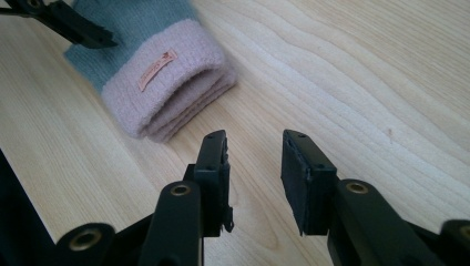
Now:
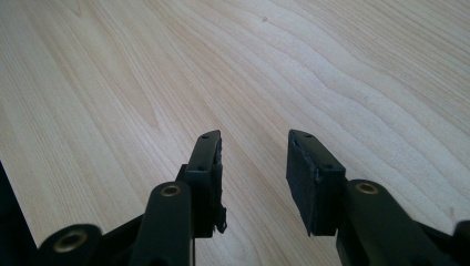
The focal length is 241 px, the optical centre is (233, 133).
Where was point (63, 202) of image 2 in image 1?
[56, 162]
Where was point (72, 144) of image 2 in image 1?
[61, 112]
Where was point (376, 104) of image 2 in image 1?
[327, 53]
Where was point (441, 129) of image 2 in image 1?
[380, 68]
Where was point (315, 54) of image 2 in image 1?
[275, 16]
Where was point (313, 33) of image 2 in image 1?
out of view
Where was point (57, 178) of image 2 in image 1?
[48, 143]
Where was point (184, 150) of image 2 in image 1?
hidden
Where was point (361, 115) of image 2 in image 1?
[316, 63]
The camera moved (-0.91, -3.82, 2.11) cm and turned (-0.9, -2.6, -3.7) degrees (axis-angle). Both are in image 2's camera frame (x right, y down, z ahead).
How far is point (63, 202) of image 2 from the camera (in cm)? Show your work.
In image 1: (56, 162)
Lens distortion: small
Without the rotation = (56, 162) rotated by (0.9, 2.6, 3.7) degrees = (71, 147)
Shift in y = 147 - 202 = -55 px
Pixels from centre = 147 - 133 = 14 px
Depth = (focal length · move down - pixels from centre · move ahead) / shift = (241 · (-3.82) - 14 · 2.11) / (-55) = (-920.62 - 29.54) / (-55) = -950.16 / (-55) = 17.3 cm
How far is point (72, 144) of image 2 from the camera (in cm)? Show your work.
In image 1: (61, 112)
Lens distortion: small
Without the rotation = (61, 112) rotated by (0.9, 2.6, 3.7) degrees = (78, 98)
Shift in y = 98 - 144 = -46 px
Pixels from centre = 98 - 133 = -35 px
Depth = (focal length · move down - pixels from centre · move ahead) / shift = (241 · (-3.82) - (-35) · 2.11) / (-46) = (-920.62 - (-73.85)) / (-46) = -846.77 / (-46) = 18.4 cm
